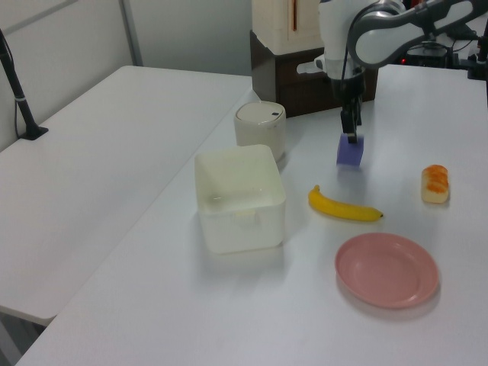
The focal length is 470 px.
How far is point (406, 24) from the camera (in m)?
0.848
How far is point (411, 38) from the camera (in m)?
0.861
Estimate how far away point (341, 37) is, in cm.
97.9
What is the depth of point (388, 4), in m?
0.931
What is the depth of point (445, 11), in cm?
82.1
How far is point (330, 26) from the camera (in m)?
0.972
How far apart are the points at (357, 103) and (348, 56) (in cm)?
13.1
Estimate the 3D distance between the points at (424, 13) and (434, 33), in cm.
4.2
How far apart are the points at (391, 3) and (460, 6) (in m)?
0.158
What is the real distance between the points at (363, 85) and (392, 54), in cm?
18.2
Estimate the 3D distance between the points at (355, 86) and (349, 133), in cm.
10.9
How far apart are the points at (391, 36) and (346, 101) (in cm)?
23.2
